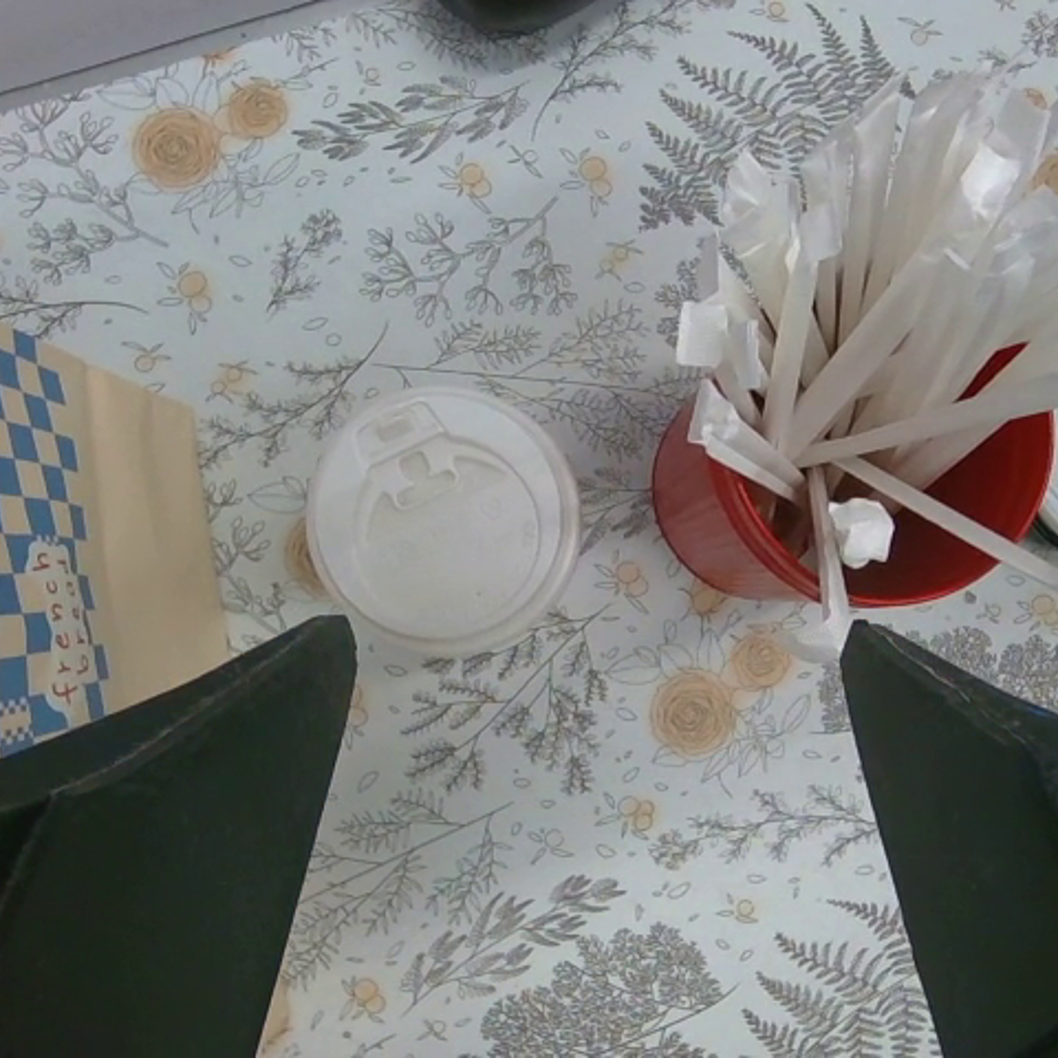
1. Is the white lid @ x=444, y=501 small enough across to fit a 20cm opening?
yep
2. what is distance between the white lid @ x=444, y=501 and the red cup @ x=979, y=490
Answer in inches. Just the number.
7
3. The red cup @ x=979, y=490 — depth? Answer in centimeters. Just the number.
28
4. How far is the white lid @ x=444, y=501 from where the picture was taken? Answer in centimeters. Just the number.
27
